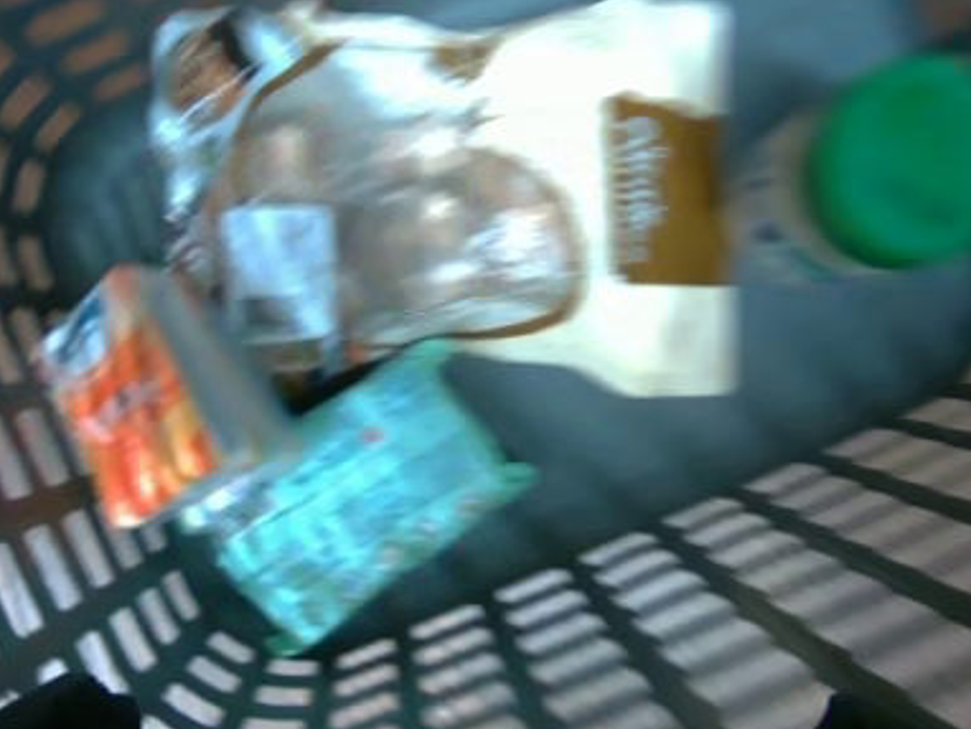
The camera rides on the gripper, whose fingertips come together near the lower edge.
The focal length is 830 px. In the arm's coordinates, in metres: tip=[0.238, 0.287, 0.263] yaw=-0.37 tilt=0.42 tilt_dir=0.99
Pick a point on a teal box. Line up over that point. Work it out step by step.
Teal box: pixel (367, 494)
Spot straight below the gripper: (411, 494)
Error right in the picture ≈ -0.017 m
Error up in the picture ≈ -0.001 m
Picture right, in the arm's axes = (cos(yaw), sin(yaw)) = (cos(-0.37), sin(-0.37)) = (0.932, -0.362)
Picture up, in the arm's axes = (-sin(yaw), cos(yaw)) = (0.362, 0.932)
Move = error right * picture right + error up * picture up = -0.017 * (0.932, -0.362) + (-0.001) * (0.362, 0.932) = (-0.016, 0.005) m
Target = tip + move = (0.238, 0.287) + (-0.016, 0.005) = (0.222, 0.292) m
Length of the move = sqrt((-0.016)^2 + 0.005^2) = 0.017 m
Lined up to begin with (within 0.02 m)? 0.017 < 0.02, so yes
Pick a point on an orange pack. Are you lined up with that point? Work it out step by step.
Orange pack: pixel (138, 410)
Spot straight below the gripper: (411, 494)
Error right in the picture ≈ -0.088 m
Error up in the picture ≈ 0.032 m
Picture right, in the arm's axes = (cos(yaw), sin(yaw)) = (cos(-0.37), sin(-0.37)) = (0.932, -0.362)
Picture up, in the arm's axes = (-sin(yaw), cos(yaw)) = (0.362, 0.932)
Move = error right * picture right + error up * picture up = -0.088 * (0.932, -0.362) + 0.032 * (0.362, 0.932) = (-0.070, 0.062) m
Target = tip + move = (0.238, 0.287) + (-0.070, 0.062) = (0.168, 0.349) m
Length of the move = sqrt((-0.070)^2 + 0.062^2) = 0.094 m
Lined up (within 0.02 m)? 0.094 >= 0.02, so no
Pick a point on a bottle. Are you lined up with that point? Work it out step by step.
Bottle: pixel (885, 163)
Spot straight below the gripper: (411, 494)
Error right in the picture ≈ 0.152 m
Error up in the picture ≈ 0.115 m
Picture right, in the arm's axes = (cos(yaw), sin(yaw)) = (cos(-0.37), sin(-0.37)) = (0.932, -0.362)
Picture up, in the arm's axes = (-sin(yaw), cos(yaw)) = (0.362, 0.932)
Move = error right * picture right + error up * picture up = 0.152 * (0.932, -0.362) + 0.115 * (0.362, 0.932) = (0.183, 0.052) m
Target = tip + move = (0.238, 0.287) + (0.183, 0.052) = (0.421, 0.339) m
Length of the move = sqrt(0.183^2 + 0.052^2) = 0.190 m
Lined up (within 0.02 m)? 0.190 >= 0.02, so no
